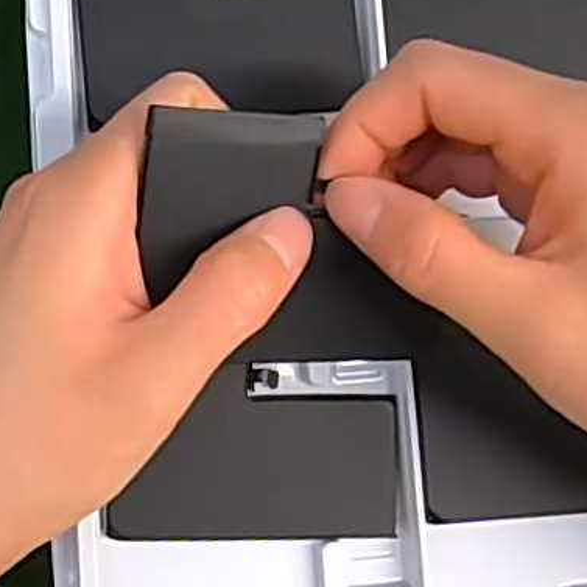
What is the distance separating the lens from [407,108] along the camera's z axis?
21.6cm

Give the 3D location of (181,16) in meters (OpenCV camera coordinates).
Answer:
(-0.036, -0.089, 0.285)

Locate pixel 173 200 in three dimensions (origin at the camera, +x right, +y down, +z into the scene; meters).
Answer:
(-0.028, -0.022, 0.211)

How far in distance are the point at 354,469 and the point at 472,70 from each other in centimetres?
14.0

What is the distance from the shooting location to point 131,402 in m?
0.200

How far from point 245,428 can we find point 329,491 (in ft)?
0.109

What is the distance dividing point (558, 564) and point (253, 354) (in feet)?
0.404

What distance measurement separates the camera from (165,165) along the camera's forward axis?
0.207m

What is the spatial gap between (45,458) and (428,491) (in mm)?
141

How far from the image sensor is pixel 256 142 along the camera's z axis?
0.215m

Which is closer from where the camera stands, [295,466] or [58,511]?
[58,511]

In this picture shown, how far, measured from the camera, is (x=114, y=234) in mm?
205

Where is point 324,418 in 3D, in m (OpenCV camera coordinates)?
(0.009, 0.039, 0.298)

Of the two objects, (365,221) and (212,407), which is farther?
(212,407)

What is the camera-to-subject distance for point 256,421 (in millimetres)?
292

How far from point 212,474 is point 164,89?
0.419 feet

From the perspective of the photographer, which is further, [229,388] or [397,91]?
[229,388]

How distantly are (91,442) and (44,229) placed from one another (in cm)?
4.8

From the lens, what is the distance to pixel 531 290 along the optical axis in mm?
207

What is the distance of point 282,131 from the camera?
0.714 feet

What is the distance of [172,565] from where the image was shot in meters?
0.298
